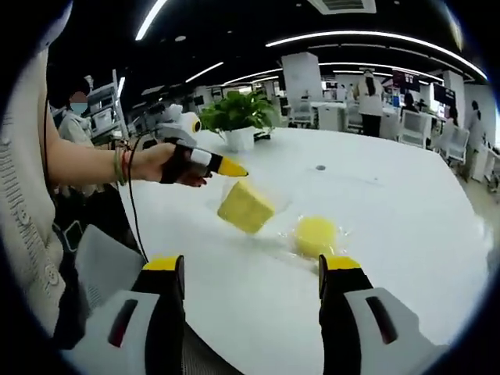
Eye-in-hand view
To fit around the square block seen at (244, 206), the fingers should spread 8.7cm.
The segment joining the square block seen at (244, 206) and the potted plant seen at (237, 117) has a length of 56.9cm.
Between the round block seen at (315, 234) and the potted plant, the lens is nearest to the round block.
